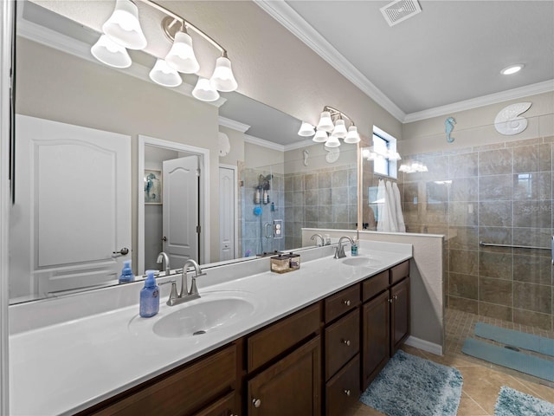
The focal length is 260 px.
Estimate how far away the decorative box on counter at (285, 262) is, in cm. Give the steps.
Edges: (270, 262), (300, 262)
True size ~ 20.3 cm
Size in pixels = 300 - 270 = 30 px
Depth = focal length * true size / size in pixels = 260 * 20.3 / 30 = 175.9 cm
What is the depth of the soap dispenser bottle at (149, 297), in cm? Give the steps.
Edges: (150, 271), (148, 317)
True size ~ 18.1 cm
Size in pixels = sqrt((150 - 148)**2 + (317 - 271)**2) = 46 px
Depth = focal length * true size / size in pixels = 260 * 18.1 / 46 = 102.3 cm
